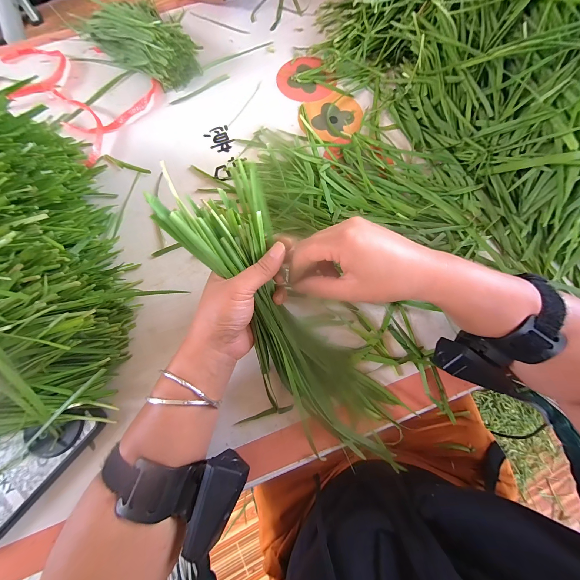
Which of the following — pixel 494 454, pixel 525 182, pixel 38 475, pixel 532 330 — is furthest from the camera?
pixel 494 454

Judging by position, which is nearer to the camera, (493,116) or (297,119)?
(493,116)

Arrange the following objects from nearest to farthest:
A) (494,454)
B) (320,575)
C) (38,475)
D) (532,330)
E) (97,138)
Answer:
(320,575)
(532,330)
(38,475)
(97,138)
(494,454)

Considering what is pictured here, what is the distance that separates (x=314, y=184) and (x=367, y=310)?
172mm

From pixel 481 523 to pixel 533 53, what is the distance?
44.8 centimetres

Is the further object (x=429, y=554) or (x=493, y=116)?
(x=493, y=116)

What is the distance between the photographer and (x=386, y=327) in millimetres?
283

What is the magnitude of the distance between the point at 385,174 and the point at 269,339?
0.869ft

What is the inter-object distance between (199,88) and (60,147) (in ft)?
0.738

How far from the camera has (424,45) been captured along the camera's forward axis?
0.328 m

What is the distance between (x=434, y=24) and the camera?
332mm

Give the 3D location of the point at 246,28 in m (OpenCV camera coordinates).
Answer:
(-0.076, -0.461, 0.437)

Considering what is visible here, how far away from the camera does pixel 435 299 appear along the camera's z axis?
0.199 meters

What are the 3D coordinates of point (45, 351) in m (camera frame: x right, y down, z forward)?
(-0.240, 0.060, 0.243)

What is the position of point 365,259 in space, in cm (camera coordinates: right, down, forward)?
(5.7, -2.3, 18.6)

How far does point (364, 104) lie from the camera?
14.64 inches

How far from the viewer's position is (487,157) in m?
0.283

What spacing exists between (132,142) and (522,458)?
1394mm

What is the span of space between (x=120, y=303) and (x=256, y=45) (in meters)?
0.475

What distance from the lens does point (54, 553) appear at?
0.177m

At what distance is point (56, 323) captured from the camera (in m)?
0.229

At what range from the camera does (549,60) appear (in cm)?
25.2

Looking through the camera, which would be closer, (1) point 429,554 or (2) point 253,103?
(1) point 429,554
